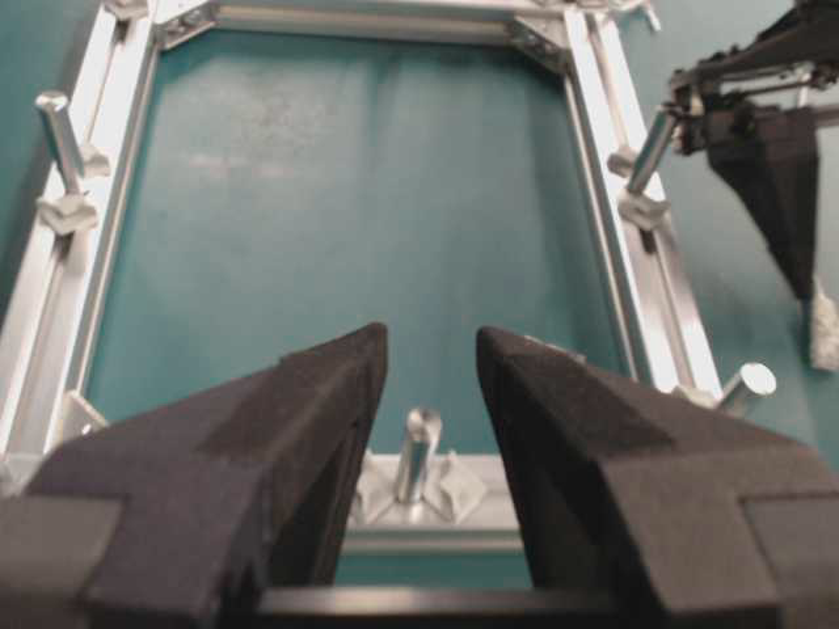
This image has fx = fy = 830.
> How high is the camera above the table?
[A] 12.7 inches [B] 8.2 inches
A
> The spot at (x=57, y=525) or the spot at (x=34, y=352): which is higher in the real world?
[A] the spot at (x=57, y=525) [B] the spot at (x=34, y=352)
A
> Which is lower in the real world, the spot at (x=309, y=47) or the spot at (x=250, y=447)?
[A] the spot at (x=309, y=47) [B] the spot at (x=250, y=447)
A
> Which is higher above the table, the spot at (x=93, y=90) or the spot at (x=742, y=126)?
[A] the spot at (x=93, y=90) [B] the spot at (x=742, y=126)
B
